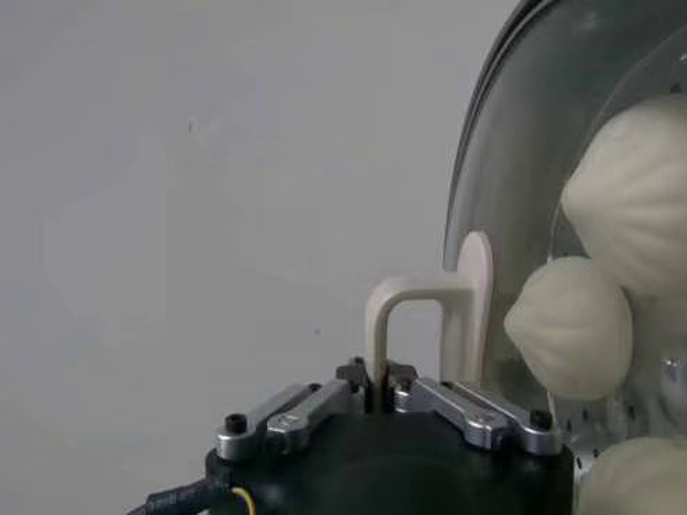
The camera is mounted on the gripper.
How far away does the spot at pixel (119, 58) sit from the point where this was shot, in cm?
~48.7 cm

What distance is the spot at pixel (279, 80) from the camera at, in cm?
~48.5 cm

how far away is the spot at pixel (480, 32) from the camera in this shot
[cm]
~47.7 cm

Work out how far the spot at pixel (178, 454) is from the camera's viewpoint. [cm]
~55.6 cm

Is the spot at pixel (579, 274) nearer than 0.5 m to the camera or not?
yes

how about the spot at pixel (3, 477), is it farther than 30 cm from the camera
yes

